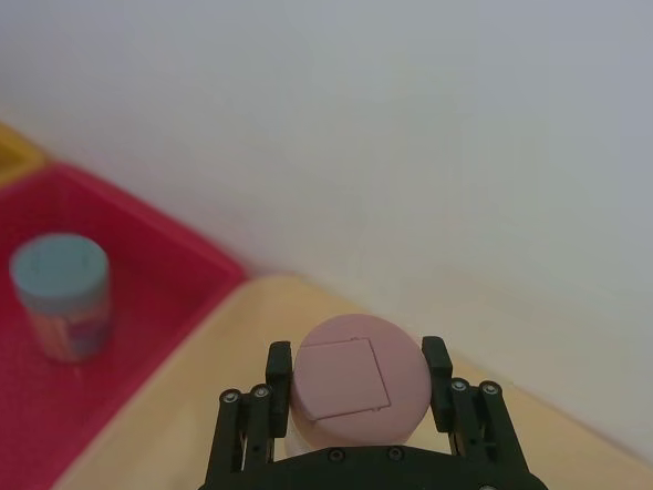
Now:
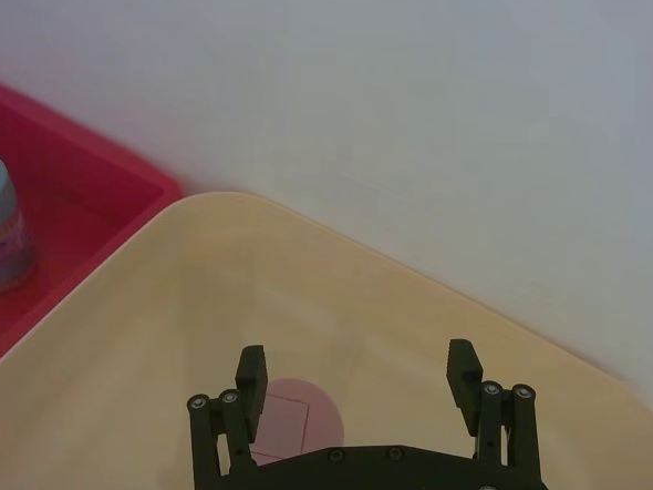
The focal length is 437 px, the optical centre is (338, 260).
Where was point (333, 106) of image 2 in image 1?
[387, 212]
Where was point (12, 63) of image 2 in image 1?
[109, 162]
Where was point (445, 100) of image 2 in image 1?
[486, 213]
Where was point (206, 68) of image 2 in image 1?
[277, 174]
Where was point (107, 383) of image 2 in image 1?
[172, 448]
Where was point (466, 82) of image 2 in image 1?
[504, 201]
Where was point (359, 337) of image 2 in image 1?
hidden
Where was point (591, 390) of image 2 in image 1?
[622, 473]
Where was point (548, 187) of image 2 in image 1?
[576, 288]
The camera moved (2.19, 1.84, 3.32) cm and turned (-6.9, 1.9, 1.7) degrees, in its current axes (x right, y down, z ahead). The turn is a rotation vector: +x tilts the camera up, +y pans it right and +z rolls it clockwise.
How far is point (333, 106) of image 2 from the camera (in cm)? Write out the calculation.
Same point in image 1: (387, 212)
Lens distortion: small
Without the rotation = (387, 212) rotated by (6.9, -1.9, -1.7) degrees = (371, 157)
Disparity in y = 157 - 106 = 51 px
Pixels from centre = 157 - 260 = -103 px
Depth = (focal length * move down - pixels from centre * move ahead) / disparity = (437 * 1.84 - (-103) * 3.32) / 51 = (804.08 - (-341.96)) / 51 = 1146.04 / 51 = 22.5 cm
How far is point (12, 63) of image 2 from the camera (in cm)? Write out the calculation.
Same point in image 1: (109, 162)
Lens distortion: small
Without the rotation = (109, 162) rotated by (6.9, -1.9, -1.7) degrees = (78, 110)
Disparity in x = 78 - 12 = 66 px
Pixels from centre = 78 - 338 = -260 px
Depth = (focal length * move right - pixels from centre * move ahead) / disparity = (437 * 2.19 - (-260) * 3.32) / 66 = (957.03 - (-863.2)) / 66 = 1820.23 / 66 = 27.6 cm
